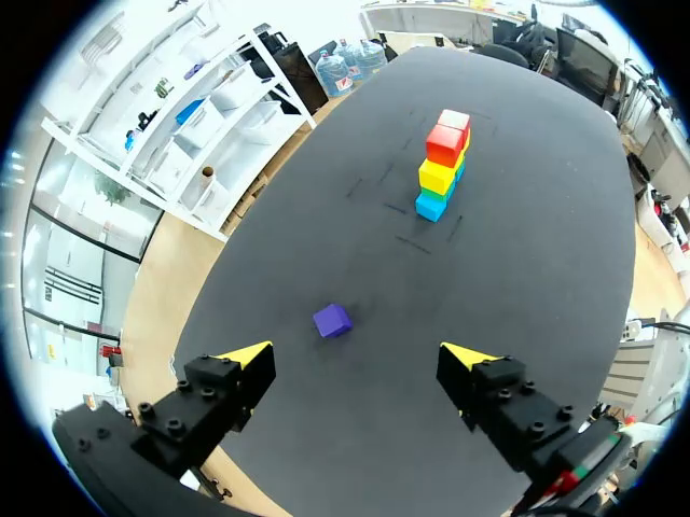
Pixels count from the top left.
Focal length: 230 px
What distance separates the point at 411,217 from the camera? Approximately 296 millimetres
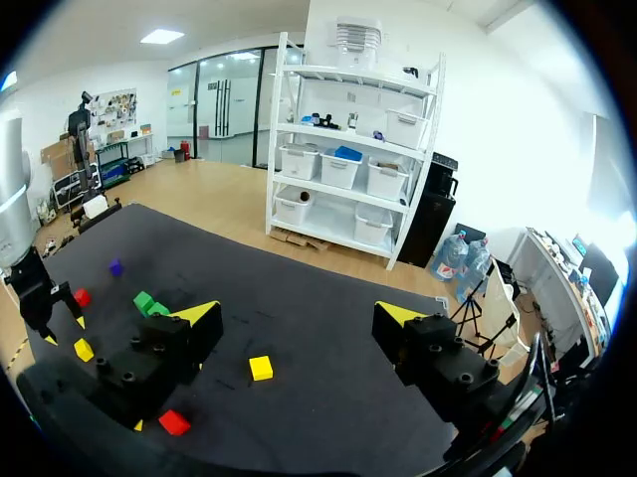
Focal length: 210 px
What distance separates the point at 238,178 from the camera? Approximately 3063 millimetres
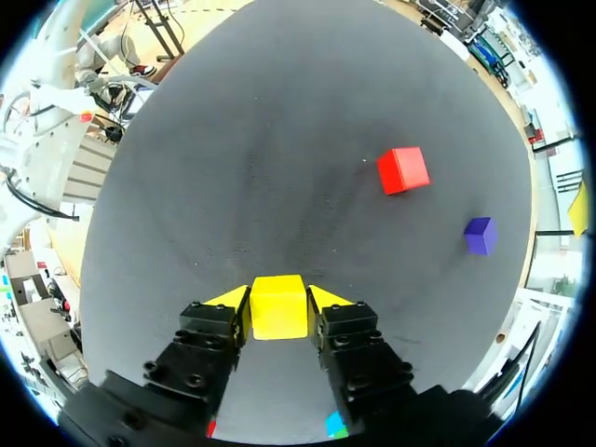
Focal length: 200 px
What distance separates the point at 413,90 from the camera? Approximately 153 millimetres
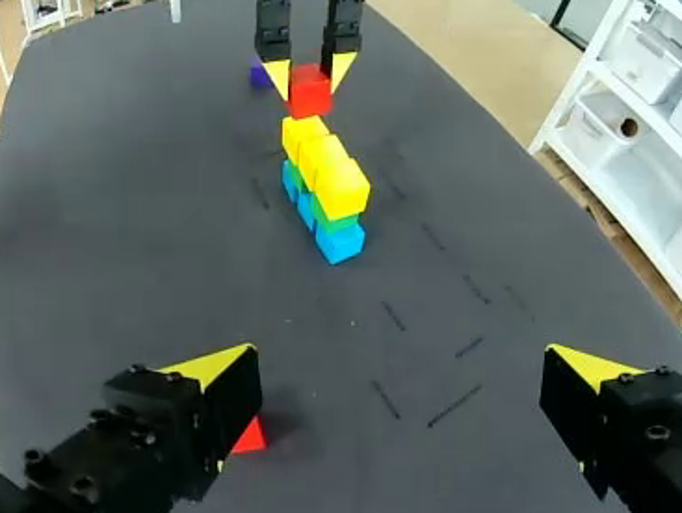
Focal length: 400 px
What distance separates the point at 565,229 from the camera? Approximately 404 millimetres
